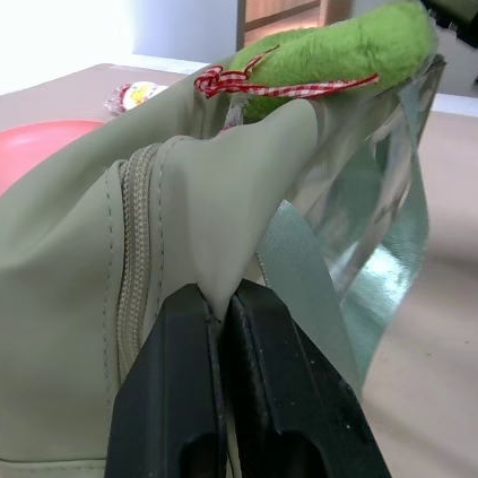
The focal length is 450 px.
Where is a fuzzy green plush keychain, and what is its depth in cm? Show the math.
Pixel: (374, 50)
Opposite edges: (206, 94), (434, 33)
Size in the image = √((434 − 206)² + (94 − 33)²) = 236 px
Real size ≈ 6.8 cm
Distance = focal length × real size / size in the image = 450 × 6.8 / 236 = 13.0 cm
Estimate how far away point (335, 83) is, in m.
0.127
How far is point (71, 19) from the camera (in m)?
0.777
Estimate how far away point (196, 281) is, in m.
0.099
